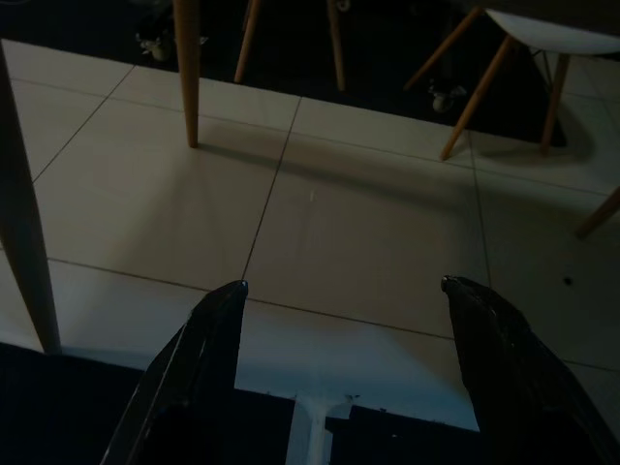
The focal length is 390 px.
The depth of the spot at <542, 360> is 3 inches.
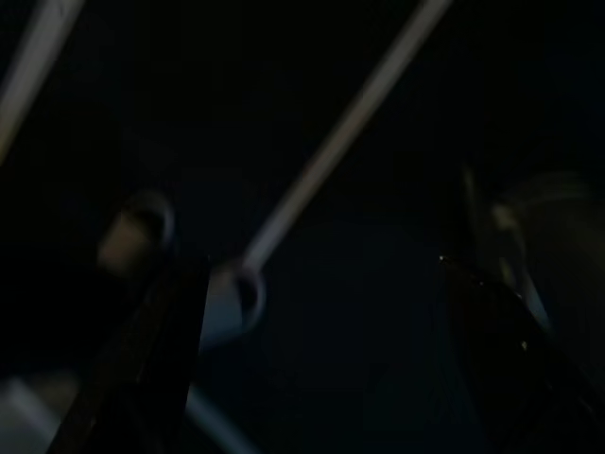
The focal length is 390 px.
The depth of the spot at <458, 304> is 4 inches.
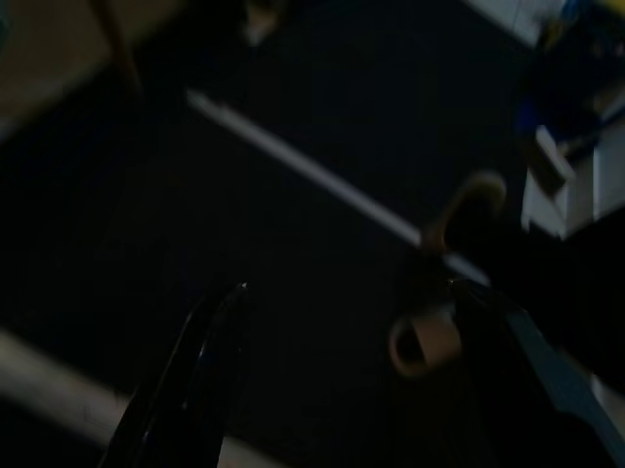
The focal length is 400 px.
The depth of the spot at <559, 387> is 3 inches.
